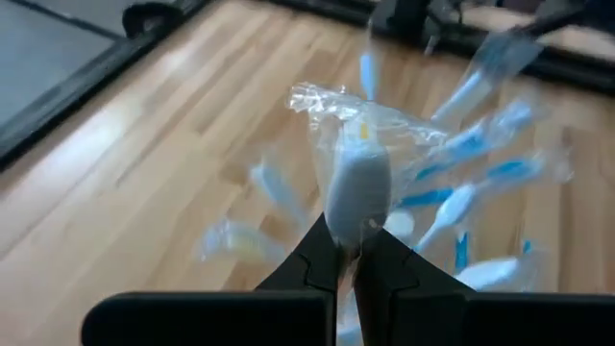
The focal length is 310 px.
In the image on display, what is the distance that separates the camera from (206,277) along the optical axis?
1.044ft

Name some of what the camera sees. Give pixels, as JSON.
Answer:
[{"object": "wrapped toothbrush", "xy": [357, 183]}]

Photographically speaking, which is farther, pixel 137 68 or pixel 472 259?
pixel 137 68

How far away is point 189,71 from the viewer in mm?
495

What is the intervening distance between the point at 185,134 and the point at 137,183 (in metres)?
0.090

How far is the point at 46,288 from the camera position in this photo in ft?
1.007

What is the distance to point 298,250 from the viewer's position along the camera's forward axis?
0.249 ft

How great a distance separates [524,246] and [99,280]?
17.99 inches

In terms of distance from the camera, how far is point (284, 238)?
344 millimetres

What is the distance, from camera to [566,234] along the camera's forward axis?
35.6 centimetres

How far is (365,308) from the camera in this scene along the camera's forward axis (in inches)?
2.94

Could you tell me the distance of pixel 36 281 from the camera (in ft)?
1.019

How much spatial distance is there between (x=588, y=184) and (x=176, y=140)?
1.773 ft

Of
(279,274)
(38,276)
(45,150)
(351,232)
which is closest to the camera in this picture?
(279,274)

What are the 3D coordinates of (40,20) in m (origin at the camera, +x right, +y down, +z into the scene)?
(-1.801, -1.039, 2.067)

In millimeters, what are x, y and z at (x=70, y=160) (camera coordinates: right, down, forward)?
(-305, -20, 393)

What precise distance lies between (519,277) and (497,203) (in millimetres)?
90

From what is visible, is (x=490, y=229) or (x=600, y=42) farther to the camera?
(x=600, y=42)
